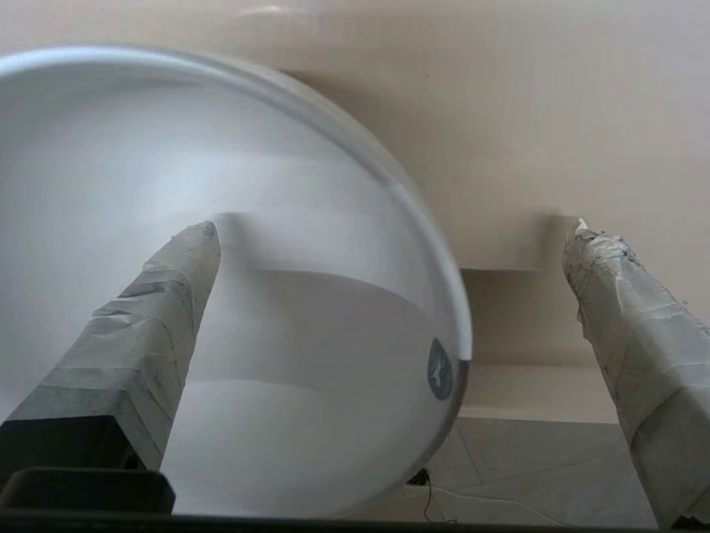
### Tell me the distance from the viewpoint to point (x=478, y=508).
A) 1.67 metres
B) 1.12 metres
A

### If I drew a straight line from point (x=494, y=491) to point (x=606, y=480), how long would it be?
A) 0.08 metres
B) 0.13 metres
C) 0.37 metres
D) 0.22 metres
C

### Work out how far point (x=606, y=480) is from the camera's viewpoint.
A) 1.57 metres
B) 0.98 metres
A

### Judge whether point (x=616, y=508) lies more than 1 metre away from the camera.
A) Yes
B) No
A

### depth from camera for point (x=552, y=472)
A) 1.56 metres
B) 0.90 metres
A

